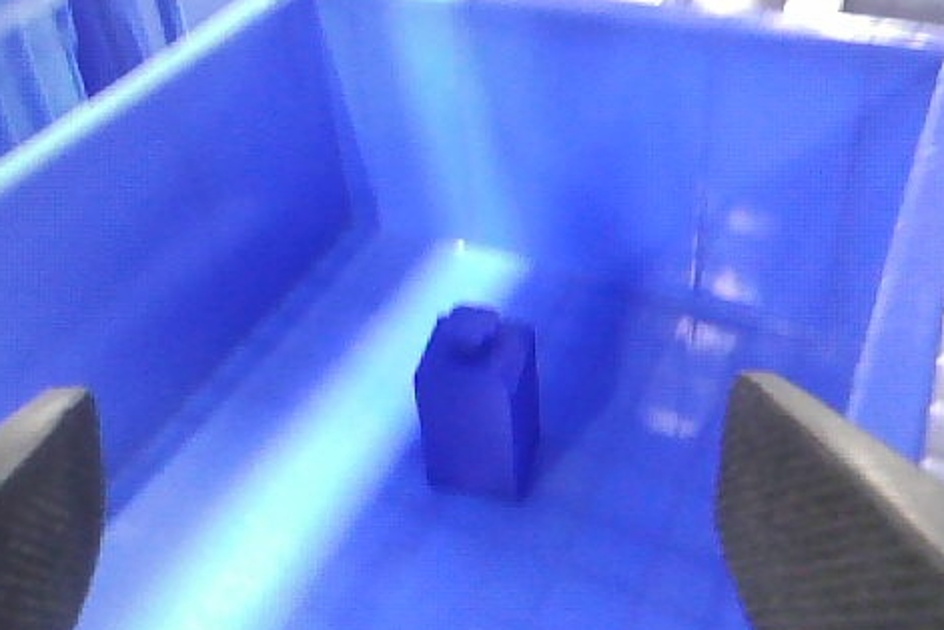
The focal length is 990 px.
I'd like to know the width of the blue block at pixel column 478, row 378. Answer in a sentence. A gripper closing on the blue block at pixel column 478, row 378 needs an opening of about 5.3 centimeters.
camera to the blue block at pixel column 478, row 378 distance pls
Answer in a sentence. Measured from the camera, the blue block at pixel column 478, row 378 is 41.3 centimeters away.
